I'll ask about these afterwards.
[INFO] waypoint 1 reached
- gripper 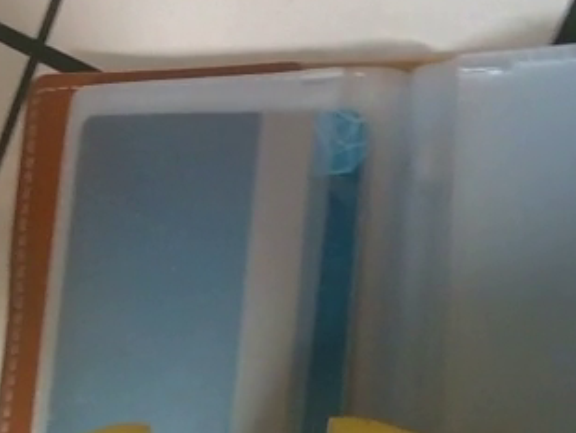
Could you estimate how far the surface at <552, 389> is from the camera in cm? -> 9cm
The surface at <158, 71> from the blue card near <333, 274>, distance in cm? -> 5cm
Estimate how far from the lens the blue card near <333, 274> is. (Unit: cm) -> 10cm
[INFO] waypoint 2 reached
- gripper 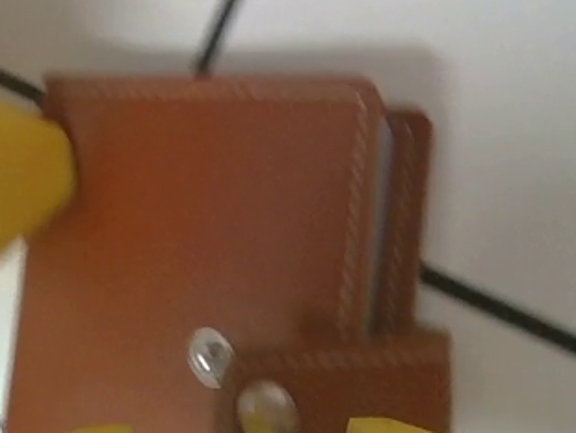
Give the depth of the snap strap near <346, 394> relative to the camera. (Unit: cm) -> 12cm
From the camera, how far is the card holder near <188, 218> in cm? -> 14cm
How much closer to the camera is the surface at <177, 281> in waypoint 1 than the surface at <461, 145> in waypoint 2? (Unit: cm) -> 3cm
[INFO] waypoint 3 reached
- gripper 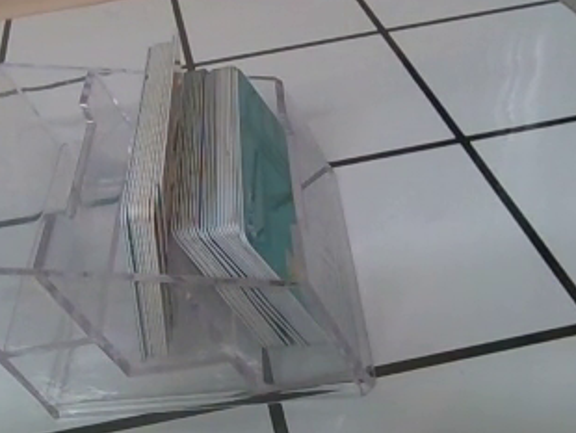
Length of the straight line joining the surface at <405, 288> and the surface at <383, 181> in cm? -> 6cm
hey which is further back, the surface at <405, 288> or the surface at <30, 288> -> the surface at <405, 288>
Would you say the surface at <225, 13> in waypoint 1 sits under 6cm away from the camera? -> no
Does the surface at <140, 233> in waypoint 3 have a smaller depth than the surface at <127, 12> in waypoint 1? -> no
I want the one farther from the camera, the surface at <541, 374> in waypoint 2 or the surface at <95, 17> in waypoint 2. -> the surface at <95, 17> in waypoint 2
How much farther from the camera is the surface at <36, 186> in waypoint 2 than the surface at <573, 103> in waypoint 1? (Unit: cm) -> 5cm
